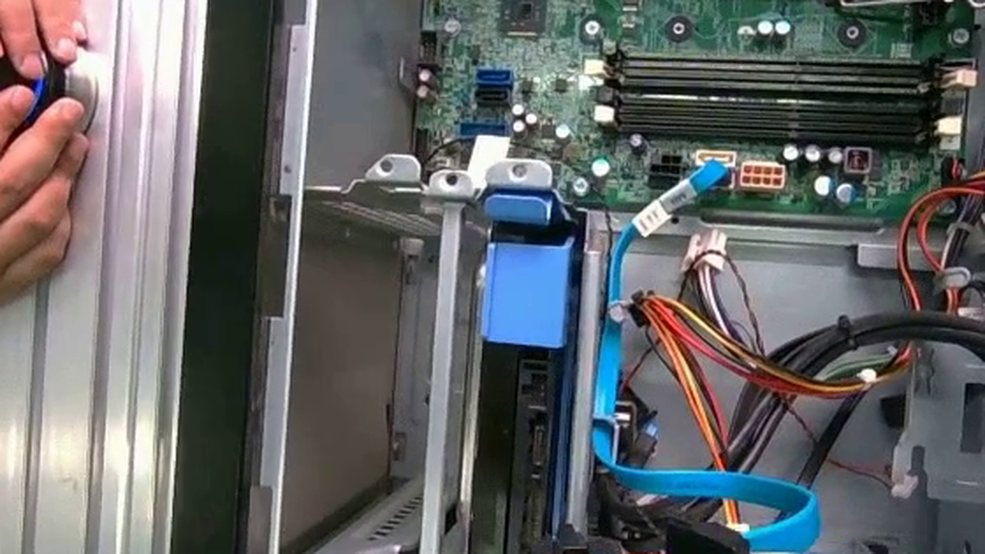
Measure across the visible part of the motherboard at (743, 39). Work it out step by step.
Physical size: about 24.1 cm
Edges: (425, 26), (971, 49)
Size in the image = sqrt((971 - 425)^2 + (49 - 26)^2) = 546 px
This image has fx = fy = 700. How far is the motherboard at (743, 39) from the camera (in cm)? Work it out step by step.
Depth = focal length * physical size / size in the image = 700 * 24.1 / 546 = 30.9 cm
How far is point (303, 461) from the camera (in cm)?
23.7
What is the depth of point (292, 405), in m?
0.231
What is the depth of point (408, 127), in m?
0.324
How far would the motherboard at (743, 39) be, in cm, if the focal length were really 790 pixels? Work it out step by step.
Depth = focal length * physical size / size in the image = 790 * 24.1 / 546 = 34.9 cm
